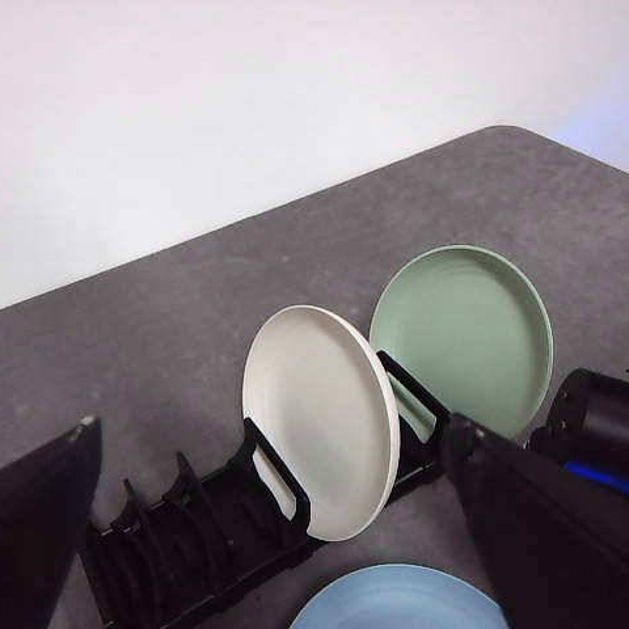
1. Does reaching the blue plate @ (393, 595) mean moving the hand left or right? Answer in a sentence.
It's right for the blue plate.
2. How far should you strafe to line up with the rack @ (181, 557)? Tell me briefly.
0.082 m left, approximately.
3. How far forward of the tool tip is the rack, along the tool axis? Tell me briefly.
Looks like 0.304 m.
4. As viewed from the wrist camera, by how much is the rack above or below the gripper's line? Answer in a sentence.
The rack is 0.313 m down.
